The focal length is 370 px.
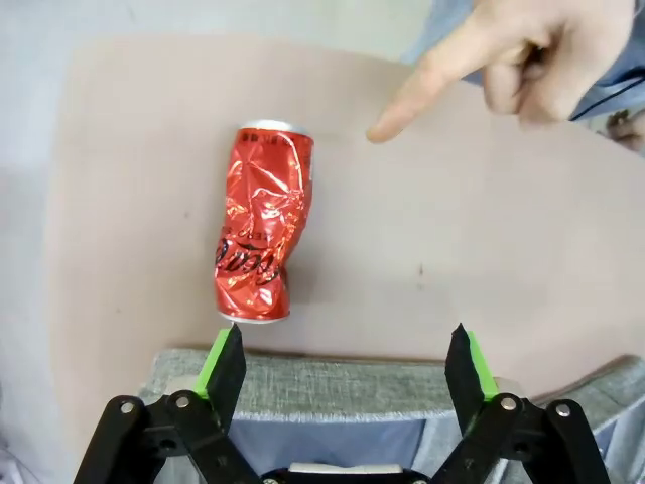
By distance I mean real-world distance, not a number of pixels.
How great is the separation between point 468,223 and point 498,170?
54mm

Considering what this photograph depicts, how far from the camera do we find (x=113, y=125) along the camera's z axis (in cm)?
23.1

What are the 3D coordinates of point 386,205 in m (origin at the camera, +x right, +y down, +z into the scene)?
(0.050, -0.033, 0.265)

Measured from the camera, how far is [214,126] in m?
0.25

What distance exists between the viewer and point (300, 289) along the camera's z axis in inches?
10.17

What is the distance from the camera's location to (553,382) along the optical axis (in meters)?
0.30

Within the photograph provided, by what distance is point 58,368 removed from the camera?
23.3 cm

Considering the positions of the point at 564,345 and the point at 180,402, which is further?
the point at 564,345

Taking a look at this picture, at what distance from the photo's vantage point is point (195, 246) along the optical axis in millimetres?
254

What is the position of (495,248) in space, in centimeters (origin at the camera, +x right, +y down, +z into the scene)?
(14.7, -0.1, 28.1)

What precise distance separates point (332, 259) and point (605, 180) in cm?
30.2

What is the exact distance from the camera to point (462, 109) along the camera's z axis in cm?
27.0

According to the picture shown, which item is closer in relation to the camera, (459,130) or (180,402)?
(180,402)

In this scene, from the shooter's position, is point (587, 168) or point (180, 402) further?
point (587, 168)

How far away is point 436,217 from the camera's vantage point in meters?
0.27

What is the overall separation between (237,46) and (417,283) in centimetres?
22.8

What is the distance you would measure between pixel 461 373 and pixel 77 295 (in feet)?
0.87

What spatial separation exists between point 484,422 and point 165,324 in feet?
0.76

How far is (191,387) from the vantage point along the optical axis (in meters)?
0.10

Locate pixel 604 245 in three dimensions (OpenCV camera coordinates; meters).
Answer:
(0.296, -0.005, 0.299)

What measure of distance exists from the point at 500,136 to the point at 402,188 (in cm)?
10.4
